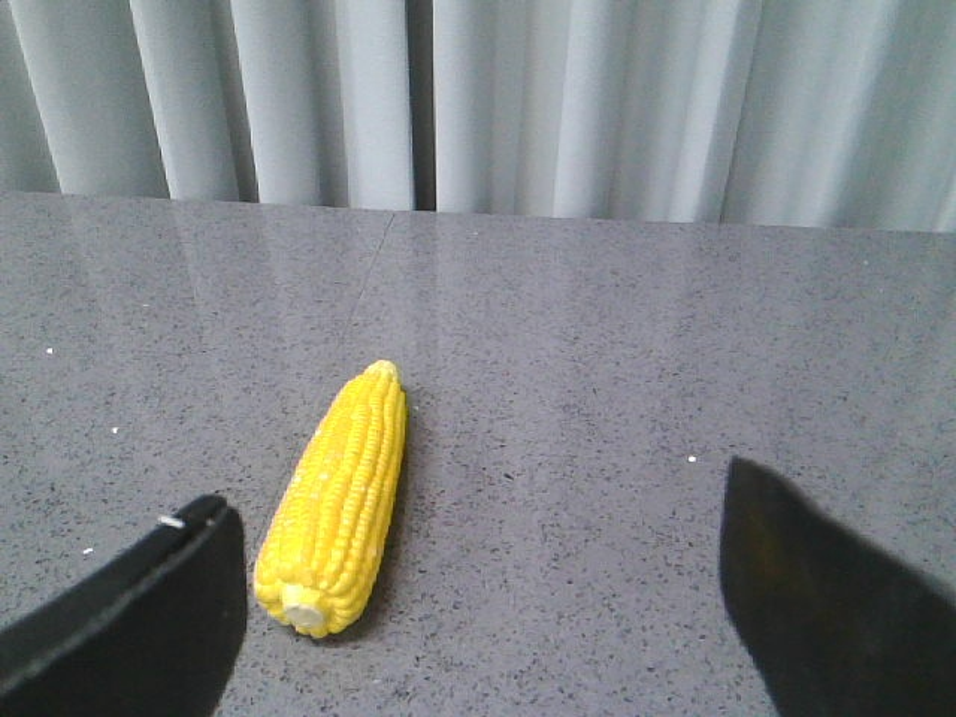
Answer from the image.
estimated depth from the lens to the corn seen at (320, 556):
30.2 cm
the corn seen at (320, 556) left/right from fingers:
Left by 6.7 cm
